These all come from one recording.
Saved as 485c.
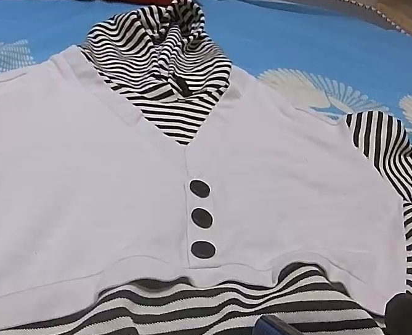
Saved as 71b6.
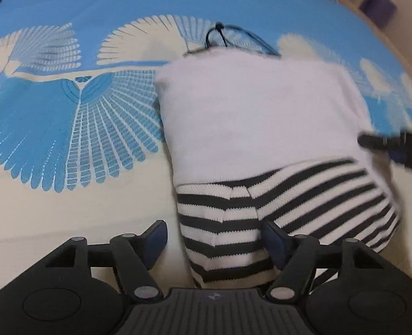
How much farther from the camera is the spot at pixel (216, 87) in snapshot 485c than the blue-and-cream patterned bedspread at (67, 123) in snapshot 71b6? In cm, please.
46.6 centimetres
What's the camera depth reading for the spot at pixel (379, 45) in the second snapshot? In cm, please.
67.6 centimetres
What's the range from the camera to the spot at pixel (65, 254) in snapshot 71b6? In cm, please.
7.9 centimetres
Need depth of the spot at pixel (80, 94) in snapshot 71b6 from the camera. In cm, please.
22.0 centimetres
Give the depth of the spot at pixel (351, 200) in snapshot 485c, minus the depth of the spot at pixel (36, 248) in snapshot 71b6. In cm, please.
36.8 centimetres
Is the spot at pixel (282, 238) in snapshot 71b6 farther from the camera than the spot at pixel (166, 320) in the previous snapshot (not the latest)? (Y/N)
N
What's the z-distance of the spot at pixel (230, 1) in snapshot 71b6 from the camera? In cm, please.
42.8 centimetres
